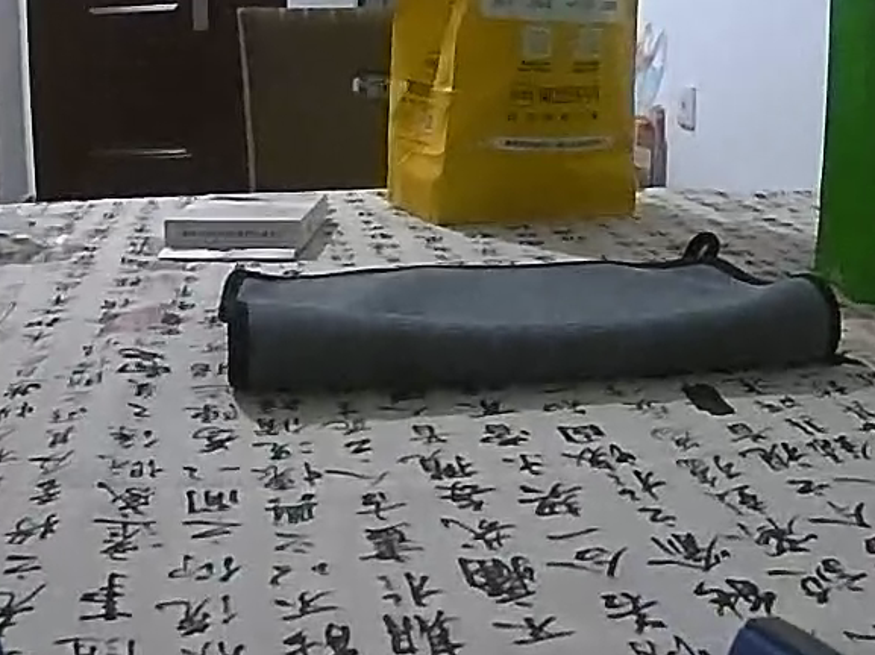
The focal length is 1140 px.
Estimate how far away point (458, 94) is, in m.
0.84
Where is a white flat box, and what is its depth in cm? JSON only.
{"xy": [247, 226], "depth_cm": 77.4}
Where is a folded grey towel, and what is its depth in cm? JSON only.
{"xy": [530, 328], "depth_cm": 51.0}
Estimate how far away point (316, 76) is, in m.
1.56
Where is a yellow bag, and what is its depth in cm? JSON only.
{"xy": [517, 43], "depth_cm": 82.4}
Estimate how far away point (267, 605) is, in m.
0.32
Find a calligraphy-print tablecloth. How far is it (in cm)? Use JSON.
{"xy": [313, 537], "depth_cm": 36.6}
